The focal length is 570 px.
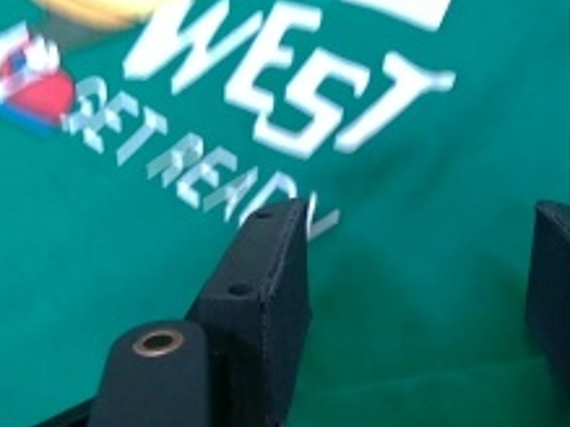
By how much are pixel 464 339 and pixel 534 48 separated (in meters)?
0.082

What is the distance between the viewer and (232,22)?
5.95 inches

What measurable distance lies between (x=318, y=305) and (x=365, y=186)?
0.028 m

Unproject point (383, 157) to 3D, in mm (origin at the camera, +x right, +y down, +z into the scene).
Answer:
(21, -12, 119)

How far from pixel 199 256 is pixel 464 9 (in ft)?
0.307

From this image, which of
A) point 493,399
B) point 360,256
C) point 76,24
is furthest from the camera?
point 76,24

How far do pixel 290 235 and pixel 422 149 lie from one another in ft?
0.141

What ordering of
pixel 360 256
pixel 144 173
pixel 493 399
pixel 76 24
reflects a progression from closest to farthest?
pixel 493 399
pixel 360 256
pixel 144 173
pixel 76 24

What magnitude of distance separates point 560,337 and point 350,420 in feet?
0.119

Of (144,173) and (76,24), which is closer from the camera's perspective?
(144,173)

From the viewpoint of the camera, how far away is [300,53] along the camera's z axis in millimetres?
138

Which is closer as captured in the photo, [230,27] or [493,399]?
[493,399]

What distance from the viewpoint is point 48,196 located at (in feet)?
0.433

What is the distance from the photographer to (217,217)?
0.121m

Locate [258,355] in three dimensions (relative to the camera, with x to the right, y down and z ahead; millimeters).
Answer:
(-3, 18, 75)

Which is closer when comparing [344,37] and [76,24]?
[344,37]

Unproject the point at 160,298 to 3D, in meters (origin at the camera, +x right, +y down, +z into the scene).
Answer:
(-0.023, 0.016, 0.112)

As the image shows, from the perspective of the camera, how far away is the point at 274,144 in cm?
12.6

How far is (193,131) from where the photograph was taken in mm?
133

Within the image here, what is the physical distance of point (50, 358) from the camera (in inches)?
4.22

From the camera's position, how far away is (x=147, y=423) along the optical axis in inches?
2.26

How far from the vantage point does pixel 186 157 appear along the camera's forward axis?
5.12 inches

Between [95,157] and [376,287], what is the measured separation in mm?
73
